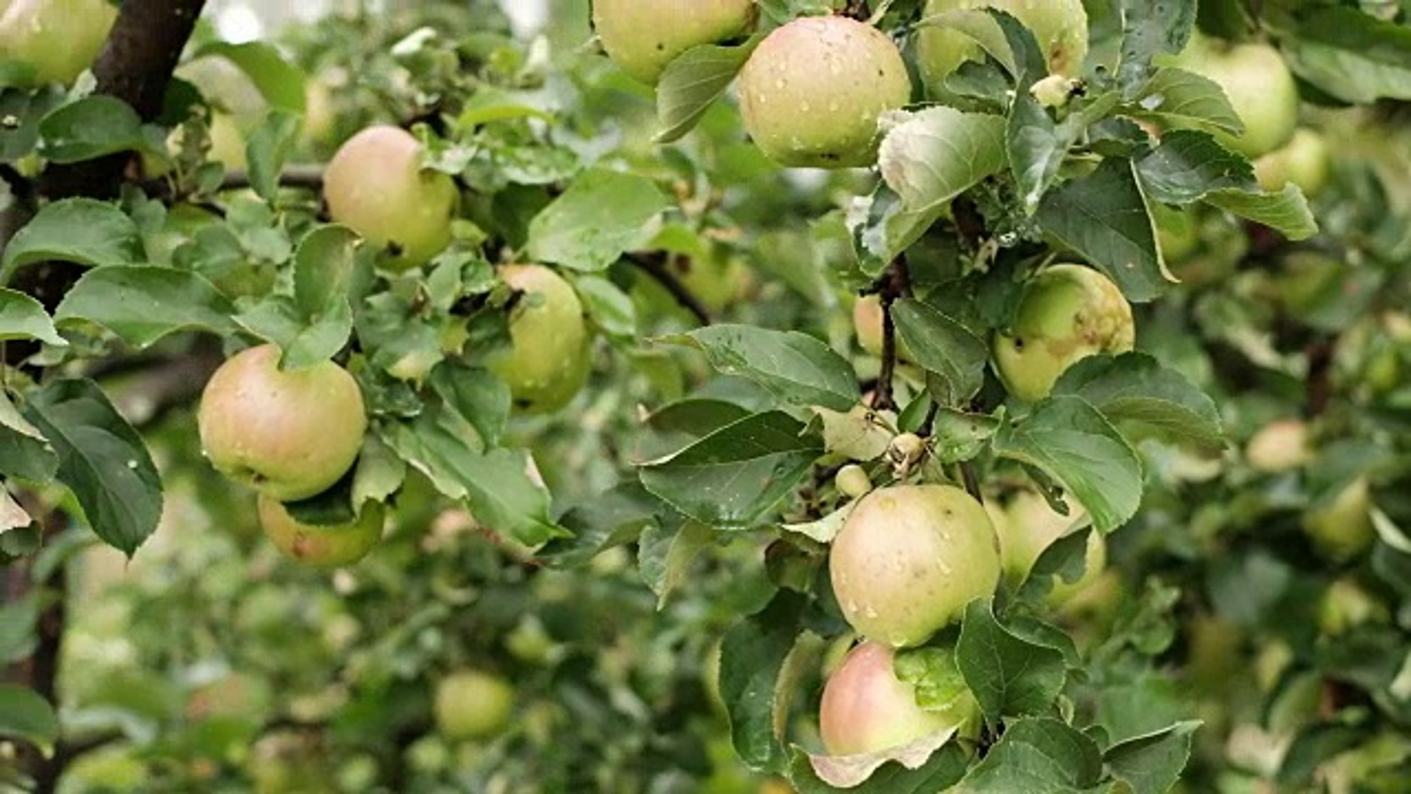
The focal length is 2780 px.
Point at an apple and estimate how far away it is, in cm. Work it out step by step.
Location: (821, 91)
Opposite edges: (746, 131), (900, 54)
Span in pixels = √((900 − 746)² + (131 − 54)²) = 172 px
Actual span ≈ 6.6 cm
Distance = focal length × actual span ÷ span in pixels = 2780 × 6.6 ÷ 172 = 106.7 cm
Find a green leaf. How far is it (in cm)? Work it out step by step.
Location: (779, 362)
Opposite edges: (666, 338), (856, 389)
Span in pixels = √((856 − 666)² + (389 − 338)²) = 197 px
Actual span ≈ 7.7 cm
Distance = focal length × actual span ÷ span in pixels = 2780 × 7.7 ÷ 197 = 108.7 cm
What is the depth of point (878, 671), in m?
1.060
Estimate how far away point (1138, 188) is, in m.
1.071
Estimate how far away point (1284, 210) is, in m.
1.078
